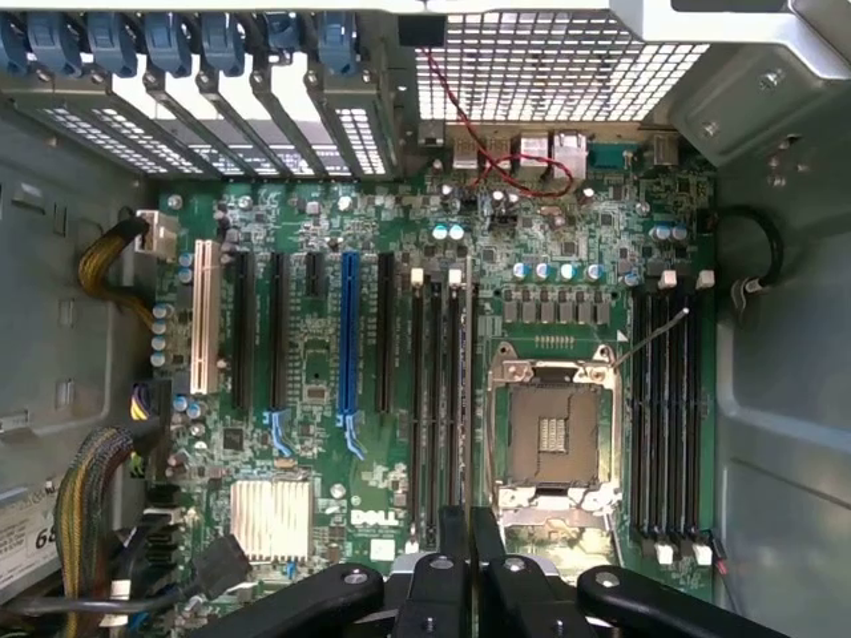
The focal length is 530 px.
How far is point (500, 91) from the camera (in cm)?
23.5
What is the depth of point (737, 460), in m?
0.275
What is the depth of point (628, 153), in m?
0.293
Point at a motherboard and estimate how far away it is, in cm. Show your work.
Position in the image: (382, 352)
Endpoints: (173, 403), (713, 367)
Apparent span = √((713 - 173)² + (403 - 367)²) = 541 px
Real span ≈ 30.6 cm
Distance = focal length · real span / apparent span = 530 · 30.6 / 541 = 30.0 cm
